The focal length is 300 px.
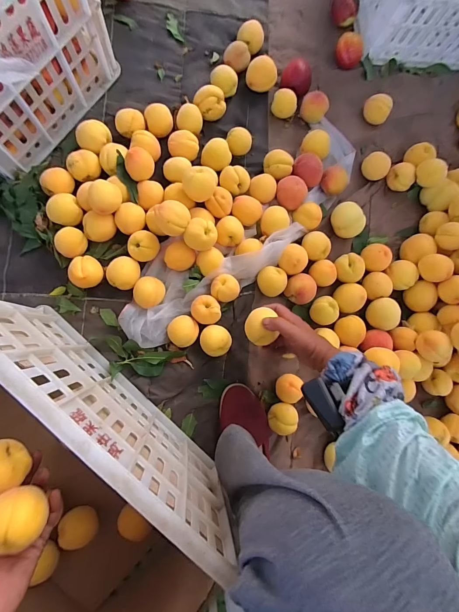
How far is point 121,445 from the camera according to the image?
0.369 m

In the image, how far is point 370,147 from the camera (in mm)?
712

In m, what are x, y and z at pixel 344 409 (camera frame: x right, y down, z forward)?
(0.146, 0.131, 0.382)

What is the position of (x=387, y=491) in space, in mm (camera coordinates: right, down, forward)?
(164, 191, 312)

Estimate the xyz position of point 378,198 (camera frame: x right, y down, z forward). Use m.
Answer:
(0.346, -0.250, 0.702)

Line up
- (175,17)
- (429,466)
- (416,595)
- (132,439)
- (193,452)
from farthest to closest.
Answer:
(175,17) → (193,452) → (132,439) → (429,466) → (416,595)

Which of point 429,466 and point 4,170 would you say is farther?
point 4,170

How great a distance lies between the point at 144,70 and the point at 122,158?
0.772 ft

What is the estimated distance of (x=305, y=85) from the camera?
651 millimetres

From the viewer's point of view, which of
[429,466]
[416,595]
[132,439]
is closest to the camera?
[416,595]

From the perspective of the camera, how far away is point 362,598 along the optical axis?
15.3 centimetres

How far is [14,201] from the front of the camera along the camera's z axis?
0.573 m

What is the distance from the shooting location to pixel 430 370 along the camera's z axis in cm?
62.5

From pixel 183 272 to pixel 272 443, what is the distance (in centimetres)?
38.0

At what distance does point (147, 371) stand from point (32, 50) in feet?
1.809

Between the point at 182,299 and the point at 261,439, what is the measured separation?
30.9 cm

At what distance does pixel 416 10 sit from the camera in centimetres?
62.4

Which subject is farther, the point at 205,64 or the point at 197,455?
the point at 205,64

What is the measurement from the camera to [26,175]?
0.578 meters

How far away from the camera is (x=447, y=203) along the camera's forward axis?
0.654 metres

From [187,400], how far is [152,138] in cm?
52.2

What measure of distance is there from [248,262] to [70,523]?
21.28 inches

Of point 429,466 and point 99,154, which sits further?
point 99,154
